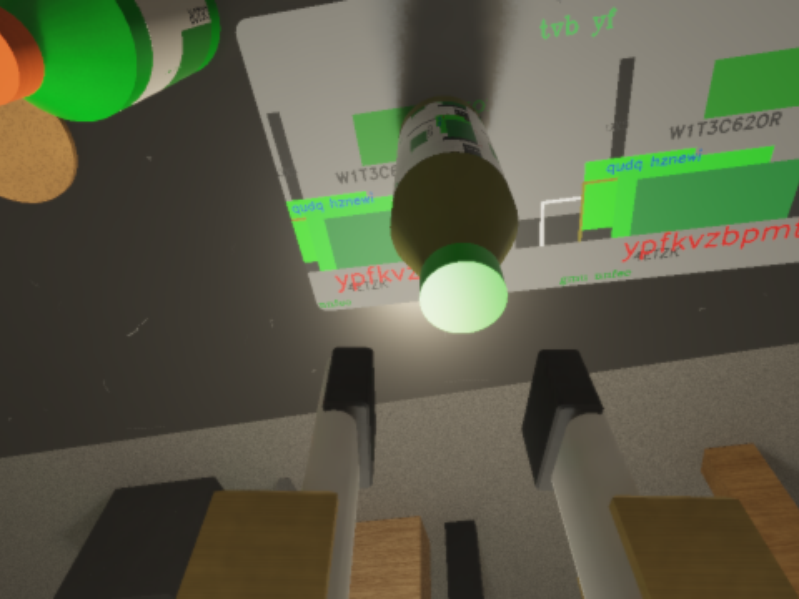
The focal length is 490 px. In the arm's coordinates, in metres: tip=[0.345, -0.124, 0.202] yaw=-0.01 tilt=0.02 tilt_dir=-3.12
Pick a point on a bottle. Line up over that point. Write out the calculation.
Bottle: pixel (453, 213)
Going straight down, the gripper lands at: (434, 175)
Error right in the picture ≈ 0.007 m
Error up in the picture ≈ -0.007 m
Picture right, in the arm's axes = (cos(yaw), sin(yaw)) = (cos(-0.01), sin(-0.01)) = (1.000, -0.010)
Picture up, in the arm's axes = (-sin(yaw), cos(yaw)) = (0.010, 1.000)
Move = error right · picture right + error up · picture up = 0.007 · (1.000, -0.010) + (-0.007) · (0.010, 1.000) = (0.007, -0.007) m
Goal = tip + move = (0.345, -0.124) + (0.007, -0.007) = (0.352, -0.131) m
Distance to move = √(0.007² + (-0.007)²) = 0.010 m
Lined up to begin with (within 0.02 m)? 0.010 < 0.02, so yes
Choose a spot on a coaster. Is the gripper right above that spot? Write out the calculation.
Coaster: pixel (4, 143)
Going straight down, the gripper lands at: (434, 175)
Error right in the picture ≈ -0.278 m
Error up in the picture ≈ -0.029 m (measured parallel to the ground, though from here the point appears above the landing spot)
Picture right, in the arm's axes = (cos(yaw), sin(yaw)) = (cos(-0.01), sin(-0.01)) = (1.000, -0.010)
Picture up, in the arm's axes = (-sin(yaw), cos(yaw)) = (0.010, 1.000)
Move = error right · picture right + error up · picture up = -0.278 · (1.000, -0.010) + (-0.029) · (0.010, 1.000) = (-0.278, -0.026) m
Goal = tip + move = (0.345, -0.124) + (-0.278, -0.026) = (0.067, -0.150) m
Distance to move = √((-0.278)² + (-0.026)²) = 0.279 m
Lined up (within 0.02 m)? 0.279 ≥ 0.02, so no
